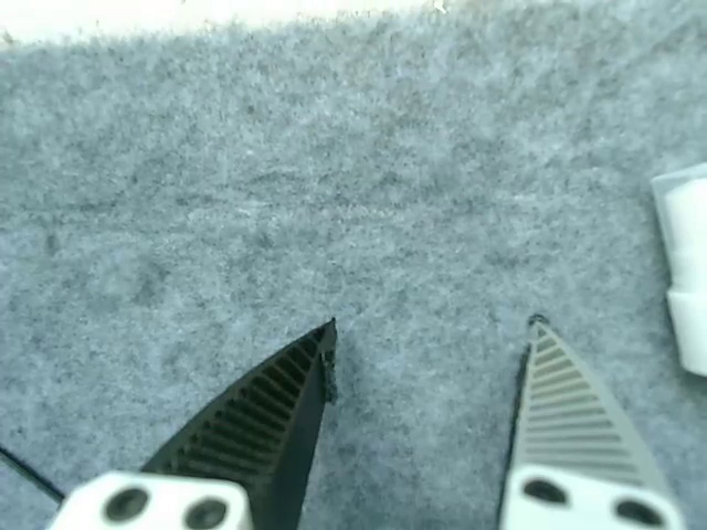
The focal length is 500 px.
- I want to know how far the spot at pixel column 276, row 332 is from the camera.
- 12.9 cm
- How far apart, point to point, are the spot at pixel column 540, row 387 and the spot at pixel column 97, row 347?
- 11.5 cm
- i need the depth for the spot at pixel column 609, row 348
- 11.5 cm
